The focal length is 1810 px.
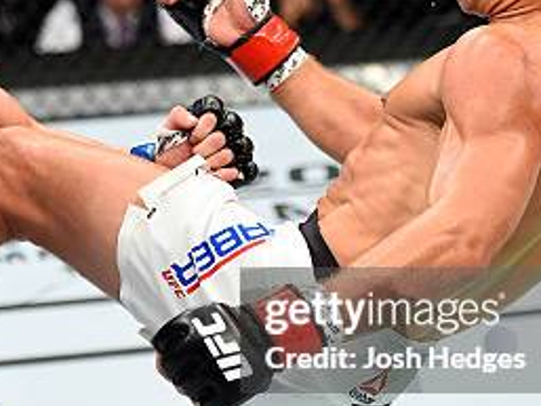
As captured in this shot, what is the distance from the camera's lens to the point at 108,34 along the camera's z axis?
6.88 m

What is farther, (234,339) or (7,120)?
(7,120)

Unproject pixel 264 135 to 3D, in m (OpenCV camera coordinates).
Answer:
(-0.02, -0.22, 6.00)

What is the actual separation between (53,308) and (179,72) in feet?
7.86

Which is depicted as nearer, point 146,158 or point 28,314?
point 146,158

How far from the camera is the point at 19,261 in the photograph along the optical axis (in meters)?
4.84

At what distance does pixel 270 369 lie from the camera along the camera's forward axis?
222cm

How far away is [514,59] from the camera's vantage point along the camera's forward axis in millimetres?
2308

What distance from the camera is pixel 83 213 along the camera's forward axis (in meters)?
2.46

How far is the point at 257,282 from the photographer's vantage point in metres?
2.44

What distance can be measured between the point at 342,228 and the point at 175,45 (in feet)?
14.5

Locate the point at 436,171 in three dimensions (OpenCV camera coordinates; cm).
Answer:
(21, -4, 232)

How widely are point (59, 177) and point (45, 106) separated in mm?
4099

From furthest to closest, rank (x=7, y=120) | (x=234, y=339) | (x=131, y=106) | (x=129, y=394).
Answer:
(x=131, y=106), (x=129, y=394), (x=7, y=120), (x=234, y=339)

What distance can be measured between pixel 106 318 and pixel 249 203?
925 millimetres

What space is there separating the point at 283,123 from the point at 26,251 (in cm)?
150

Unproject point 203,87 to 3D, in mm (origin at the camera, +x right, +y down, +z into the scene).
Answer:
(-246, -424, 6639)

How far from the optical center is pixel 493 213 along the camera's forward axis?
7.40 ft

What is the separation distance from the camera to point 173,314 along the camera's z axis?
2.44 meters

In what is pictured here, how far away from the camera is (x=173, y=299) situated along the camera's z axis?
2.43 m

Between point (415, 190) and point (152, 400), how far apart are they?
4.99 feet

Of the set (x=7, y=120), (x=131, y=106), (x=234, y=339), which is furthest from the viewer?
(x=131, y=106)
